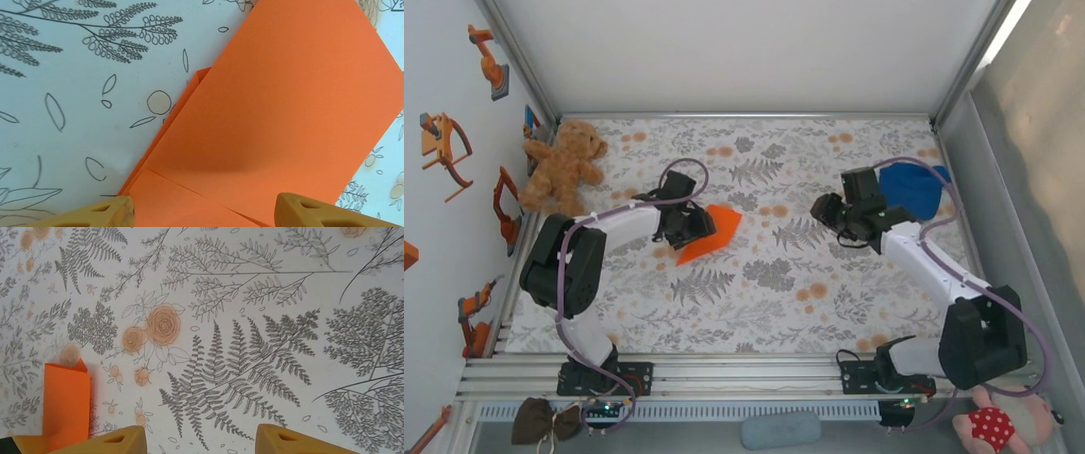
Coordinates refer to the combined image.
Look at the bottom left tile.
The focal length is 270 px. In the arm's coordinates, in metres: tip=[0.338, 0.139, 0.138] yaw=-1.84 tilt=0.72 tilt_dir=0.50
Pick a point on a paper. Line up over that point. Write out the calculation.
Paper: pixel (67, 404)
Going straight down, the gripper lands at: (286, 391)
Error right in the picture ≈ -0.245 m
Error up in the picture ≈ -0.030 m
Picture right, in the arm's axes = (cos(yaw), sin(yaw)) = (cos(-1.84), sin(-1.84)) = (-0.266, -0.964)
Picture up, in the arm's axes = (-sin(yaw), cos(yaw)) = (0.964, -0.266)
Move = error right · picture right + error up · picture up = -0.245 · (-0.266, -0.964) + (-0.030) · (0.964, -0.266) = (0.036, 0.244) m
New position = tip + move = (0.338, 0.139) + (0.036, 0.244) = (0.374, 0.383) m
Length of the move = √(0.036² + 0.244²) = 0.247 m
Lined up to begin with (within 0.02 m)? 0.247 ≥ 0.02, so no
